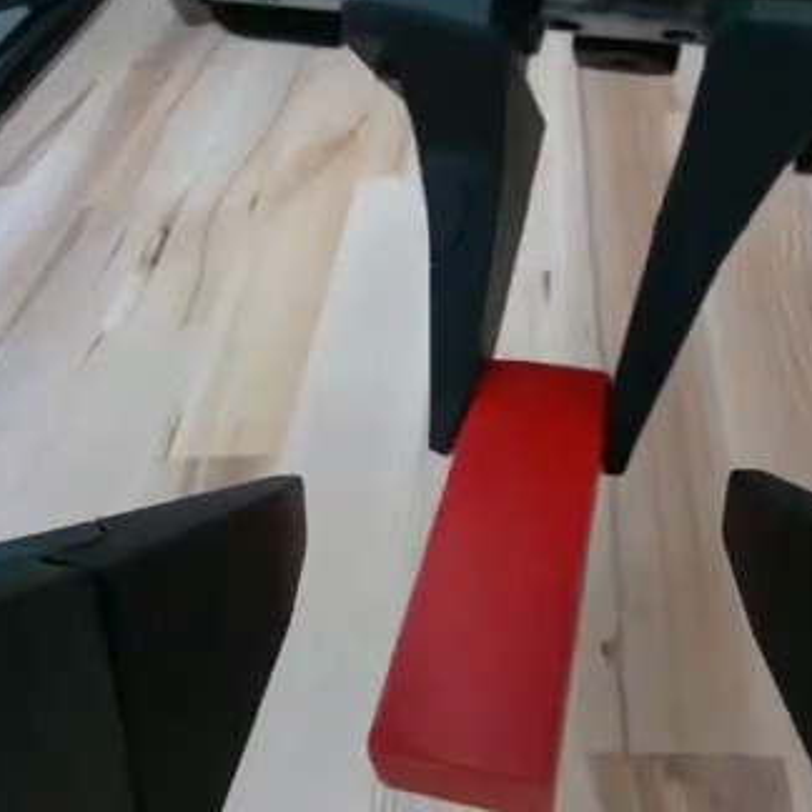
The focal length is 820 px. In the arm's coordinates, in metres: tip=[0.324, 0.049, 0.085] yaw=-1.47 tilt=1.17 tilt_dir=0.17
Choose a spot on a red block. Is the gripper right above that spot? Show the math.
Red block: pixel (464, 745)
Spot straight below the gripper: (524, 583)
Gap right in the picture: about -0.010 m
Gap up in the picture: about -0.023 m
Picture right, in the arm's axes = (cos(yaw), sin(yaw)) = (cos(-1.47), sin(-1.47)) = (0.101, -0.995)
Picture up, in the arm's axes = (-sin(yaw), cos(yaw)) = (0.995, 0.101)
Move = gap right * picture right + gap up * picture up = -0.010 * (0.101, -0.995) + (-0.023) * (0.995, 0.101) = (-0.024, 0.008) m
Target = tip + move = (0.324, 0.049) + (-0.024, 0.008) = (0.300, 0.057) m
Length of the move = sqrt((-0.024)^2 + 0.008^2) = 0.025 m
Lined up (within 0.02 m)? 0.025 >= 0.02, so no
